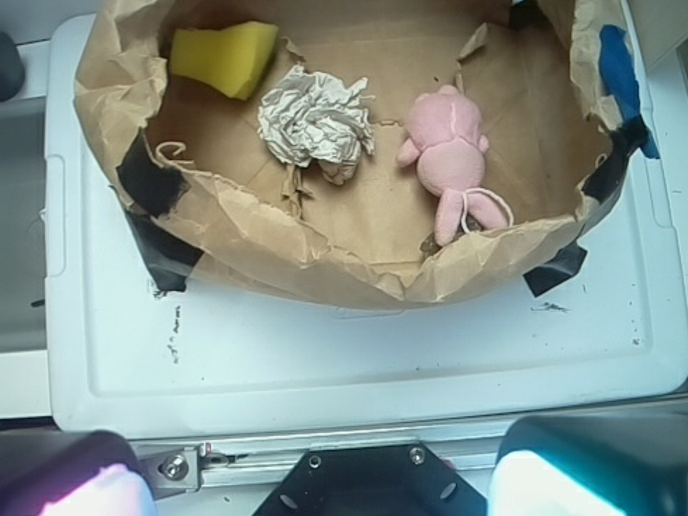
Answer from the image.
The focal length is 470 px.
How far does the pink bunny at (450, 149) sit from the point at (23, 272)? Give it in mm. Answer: approx. 352 mm
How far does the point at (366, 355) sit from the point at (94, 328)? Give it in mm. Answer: approx. 176 mm
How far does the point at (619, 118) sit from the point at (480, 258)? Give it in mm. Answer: approx. 81 mm
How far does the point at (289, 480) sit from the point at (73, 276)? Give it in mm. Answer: approx. 191 mm
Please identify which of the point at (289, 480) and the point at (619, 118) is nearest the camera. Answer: the point at (619, 118)
